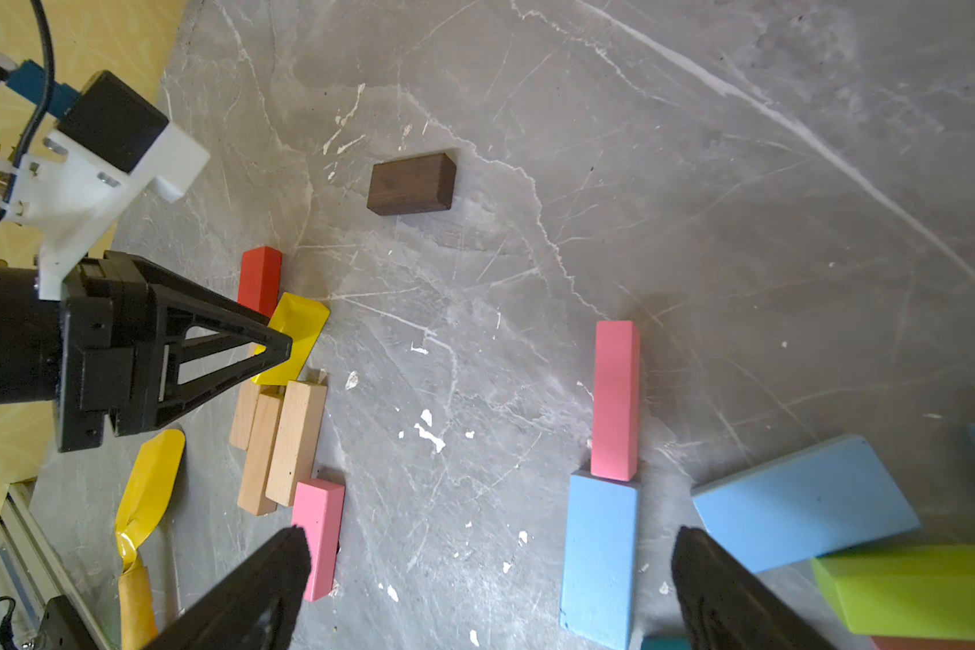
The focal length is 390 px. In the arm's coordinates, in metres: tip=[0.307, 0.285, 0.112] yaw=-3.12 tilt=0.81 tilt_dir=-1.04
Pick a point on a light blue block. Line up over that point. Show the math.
Light blue block: at (599, 553)
Spot straight below the gripper: (576, 493)
Gap right in the image ≈ 0.009 m
Gap up in the image ≈ -0.022 m
Image right, in the arm's axes = (cos(yaw), sin(yaw)) = (cos(-3.12), sin(-3.12)) = (-1.000, -0.022)
Image up, in the arm's axes = (-sin(yaw), cos(yaw)) = (0.022, -1.000)
Move = gap right × image right + gap up × image up = 0.009 × (-1.000, -0.022) + (-0.022) × (0.022, -1.000) = (-0.009, 0.022) m
Target = tip + move = (0.307, 0.285) + (-0.009, 0.022) = (0.298, 0.307) m
Length of the move = √((-0.009)² + 0.022²) = 0.024 m
Already lined up (within 0.02 m)? 0.024 ≥ 0.02, so no
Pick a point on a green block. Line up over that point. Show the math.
Green block: at (920, 590)
Spot straight below the gripper: (576, 493)
Gap right in the image ≈ 0.104 m
Gap up in the image ≈ -0.016 m
Image right, in the arm's axes = (cos(yaw), sin(yaw)) = (cos(-3.12), sin(-3.12)) = (-1.000, -0.022)
Image up, in the arm's axes = (-sin(yaw), cos(yaw)) = (0.022, -1.000)
Move = gap right × image right + gap up × image up = 0.104 × (-1.000, -0.022) + (-0.016) × (0.022, -1.000) = (-0.104, 0.014) m
Target = tip + move = (0.307, 0.285) + (-0.104, 0.014) = (0.203, 0.299) m
Length of the move = √((-0.104)² + 0.014²) = 0.105 m
Already lined up (within 0.02 m)? 0.105 ≥ 0.02, so no
